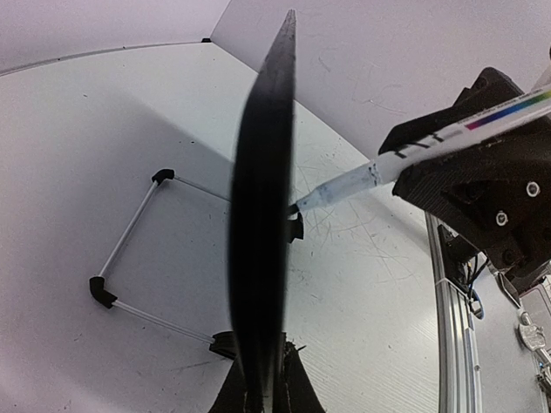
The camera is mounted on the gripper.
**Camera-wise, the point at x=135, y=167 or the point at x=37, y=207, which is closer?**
the point at x=37, y=207

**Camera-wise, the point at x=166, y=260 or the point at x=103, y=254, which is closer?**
the point at x=103, y=254

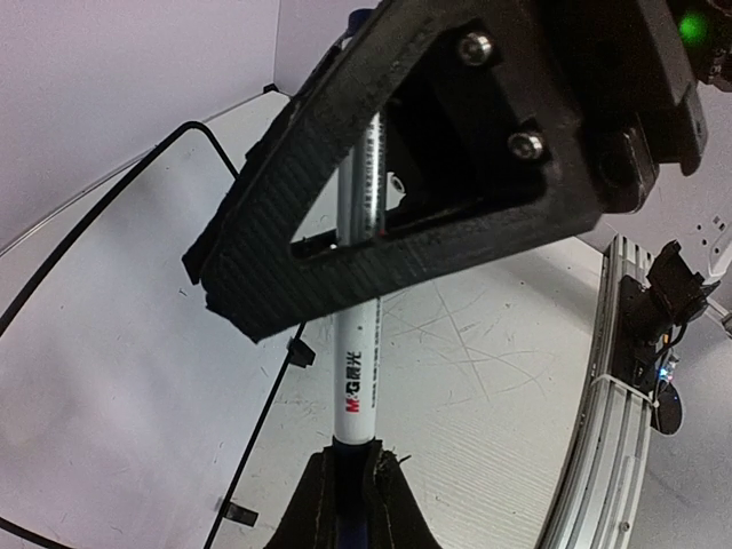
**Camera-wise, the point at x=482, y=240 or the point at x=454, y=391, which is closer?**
the point at x=482, y=240

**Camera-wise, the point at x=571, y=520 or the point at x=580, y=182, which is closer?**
the point at x=580, y=182

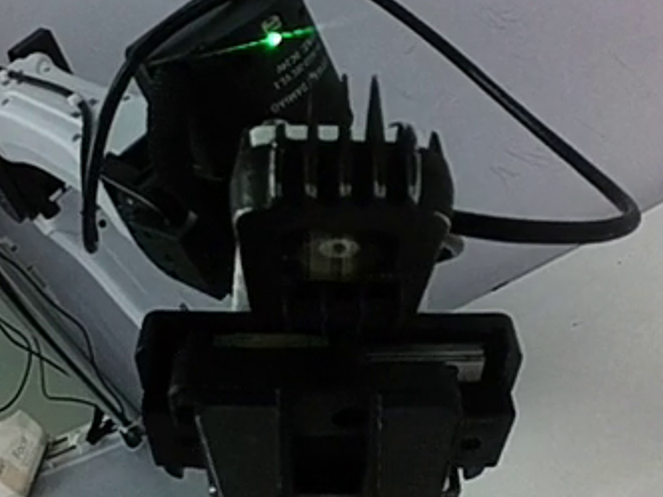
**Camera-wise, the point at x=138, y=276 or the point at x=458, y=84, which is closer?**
the point at x=138, y=276

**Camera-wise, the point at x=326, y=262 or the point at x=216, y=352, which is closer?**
the point at x=326, y=262

